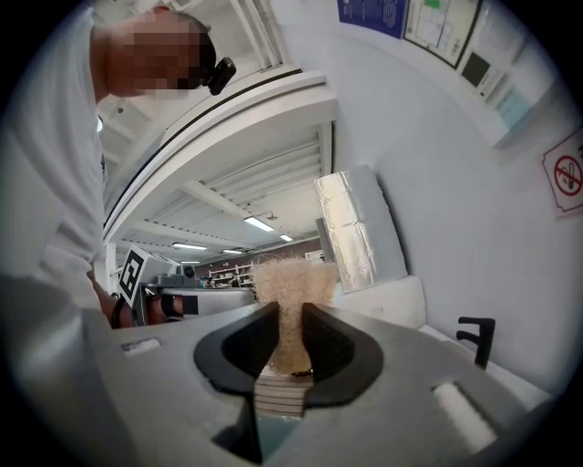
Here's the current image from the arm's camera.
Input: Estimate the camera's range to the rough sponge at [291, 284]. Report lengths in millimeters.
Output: 110 millimeters.
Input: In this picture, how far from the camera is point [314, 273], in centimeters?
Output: 11.5 centimeters.
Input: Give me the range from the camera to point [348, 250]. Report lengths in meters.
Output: 0.693 meters.
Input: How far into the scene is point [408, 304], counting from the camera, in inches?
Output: 19.3 inches.
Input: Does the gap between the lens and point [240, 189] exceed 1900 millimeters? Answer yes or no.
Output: Yes.
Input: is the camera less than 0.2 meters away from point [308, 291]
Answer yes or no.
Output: Yes.
